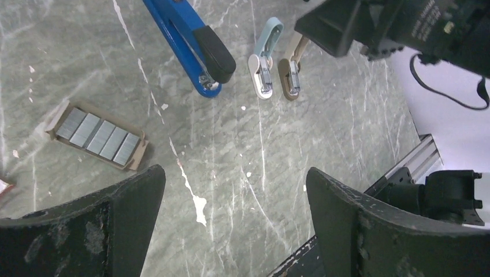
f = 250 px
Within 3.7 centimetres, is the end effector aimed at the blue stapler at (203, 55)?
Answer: nope
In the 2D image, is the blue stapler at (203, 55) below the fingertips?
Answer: nope
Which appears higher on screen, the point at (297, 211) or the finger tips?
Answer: the finger tips
